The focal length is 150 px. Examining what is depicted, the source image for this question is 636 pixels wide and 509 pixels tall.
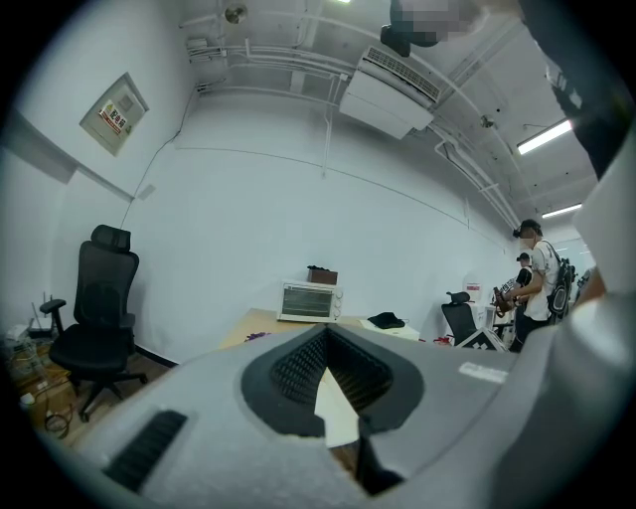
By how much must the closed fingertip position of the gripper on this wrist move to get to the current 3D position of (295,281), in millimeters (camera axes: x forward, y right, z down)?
(804, -172, 132)

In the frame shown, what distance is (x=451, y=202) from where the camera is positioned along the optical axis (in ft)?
5.986

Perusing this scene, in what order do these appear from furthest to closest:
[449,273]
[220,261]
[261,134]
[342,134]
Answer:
[449,273] → [342,134] → [261,134] → [220,261]

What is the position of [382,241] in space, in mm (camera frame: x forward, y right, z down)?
(1399, 583, -106)

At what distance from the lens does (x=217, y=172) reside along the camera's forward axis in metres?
1.095

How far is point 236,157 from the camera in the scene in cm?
115.0

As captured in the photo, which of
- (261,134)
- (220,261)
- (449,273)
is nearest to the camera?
(220,261)

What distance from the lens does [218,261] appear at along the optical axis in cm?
103.1

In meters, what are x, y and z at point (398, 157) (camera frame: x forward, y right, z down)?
(1.630, 0.993, -1.222)

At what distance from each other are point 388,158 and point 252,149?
1522 millimetres

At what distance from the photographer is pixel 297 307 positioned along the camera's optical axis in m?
0.901

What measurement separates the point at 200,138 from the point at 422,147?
9.693ft

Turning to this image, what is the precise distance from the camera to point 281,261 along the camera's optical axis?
1.156m

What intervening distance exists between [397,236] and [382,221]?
9.32 inches

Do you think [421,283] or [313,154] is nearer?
[313,154]

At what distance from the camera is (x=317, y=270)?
1056 mm

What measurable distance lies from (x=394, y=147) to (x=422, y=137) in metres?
0.662

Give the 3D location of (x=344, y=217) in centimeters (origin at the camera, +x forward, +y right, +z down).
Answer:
(133.1, 20.2, -31.6)

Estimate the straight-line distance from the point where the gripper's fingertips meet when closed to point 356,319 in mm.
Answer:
1162

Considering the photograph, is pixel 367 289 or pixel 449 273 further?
pixel 449 273

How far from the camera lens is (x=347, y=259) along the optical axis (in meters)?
1.291

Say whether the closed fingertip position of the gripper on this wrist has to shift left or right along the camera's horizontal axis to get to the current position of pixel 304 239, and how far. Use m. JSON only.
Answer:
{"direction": "left", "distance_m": 0.151}

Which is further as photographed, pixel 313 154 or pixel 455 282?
pixel 455 282

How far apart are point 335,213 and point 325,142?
0.798m

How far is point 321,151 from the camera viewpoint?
1.366m

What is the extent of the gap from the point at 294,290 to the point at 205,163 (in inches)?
55.82

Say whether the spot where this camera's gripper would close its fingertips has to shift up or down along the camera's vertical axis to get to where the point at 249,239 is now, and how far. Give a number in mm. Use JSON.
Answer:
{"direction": "up", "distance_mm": 155}
